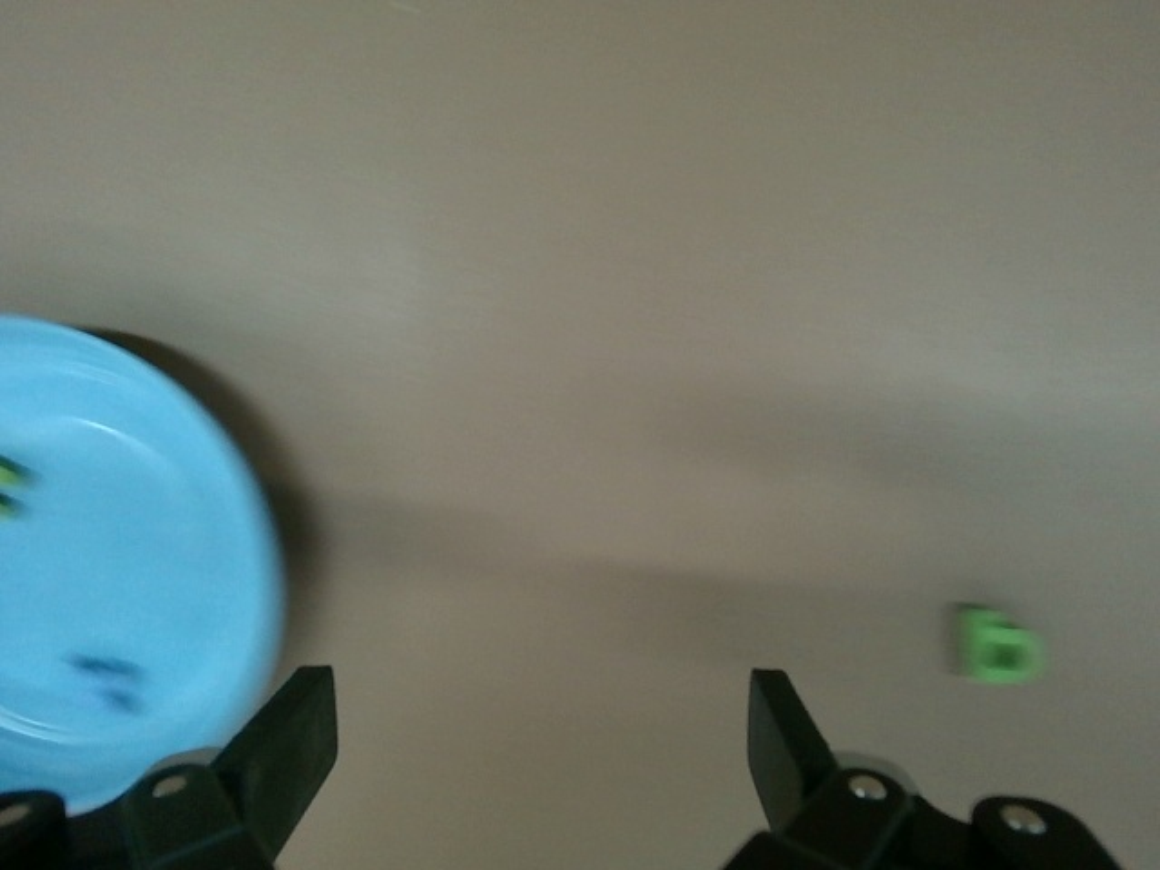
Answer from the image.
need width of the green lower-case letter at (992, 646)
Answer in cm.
3.1 centimetres.
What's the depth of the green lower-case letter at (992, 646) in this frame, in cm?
28.6 centimetres.
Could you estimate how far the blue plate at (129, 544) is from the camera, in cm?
29.1 centimetres.
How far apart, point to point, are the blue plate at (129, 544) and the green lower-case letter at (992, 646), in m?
0.360 metres.
